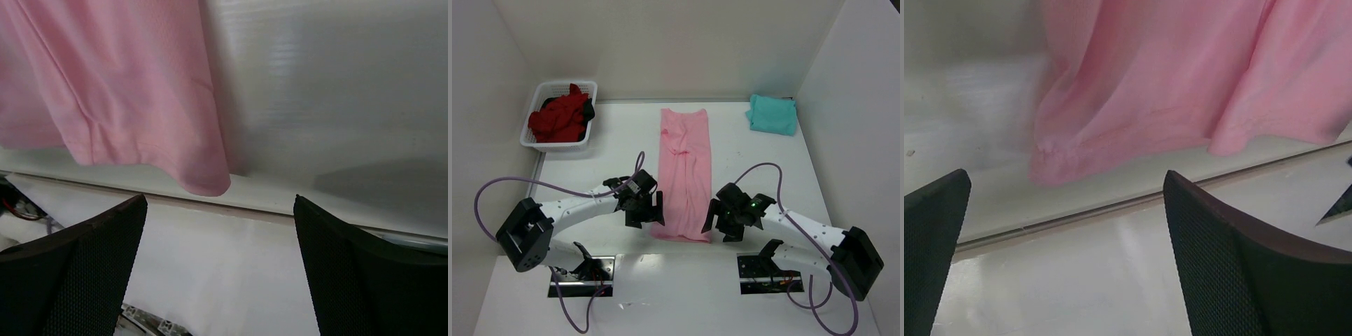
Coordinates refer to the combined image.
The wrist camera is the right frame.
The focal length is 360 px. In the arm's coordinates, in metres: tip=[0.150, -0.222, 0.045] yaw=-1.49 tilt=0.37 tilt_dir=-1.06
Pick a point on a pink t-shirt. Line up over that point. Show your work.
Pink t-shirt: at (1180, 29)
Spot straight below the gripper: (1046, 131)
Error right in the picture ≈ 0.067 m
Error up in the picture ≈ 0.038 m
Picture right, in the arm's axes = (cos(yaw), sin(yaw)) = (cos(-1.49), sin(-1.49)) = (0.081, -0.997)
Picture up, in the arm's axes = (-sin(yaw), cos(yaw)) = (0.997, 0.081)
Move = error right * picture right + error up * picture up = 0.067 * (0.081, -0.997) + 0.038 * (0.997, 0.081) = (0.043, -0.064) m
Goal = tip + move = (0.150, -0.222) + (0.043, -0.064) = (0.193, -0.286) m
Distance to move = sqrt(0.043^2 + (-0.064)^2) = 0.077 m
Lined up already (within 0.02 m)? 0.077 >= 0.02, so no
